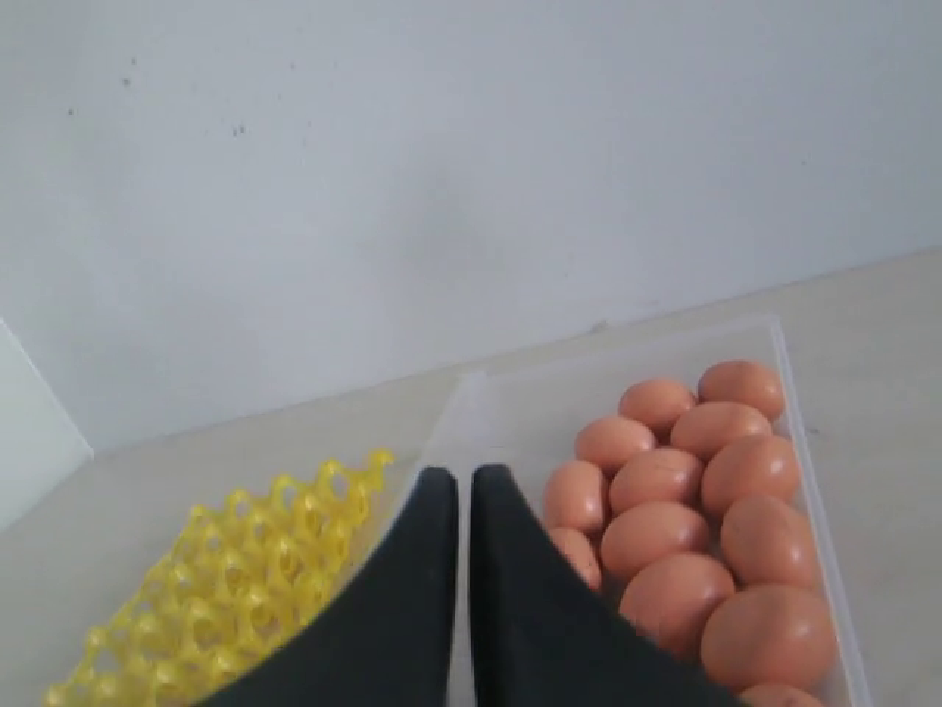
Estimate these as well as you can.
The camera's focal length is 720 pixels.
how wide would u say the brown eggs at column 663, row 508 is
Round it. About 3 cm.
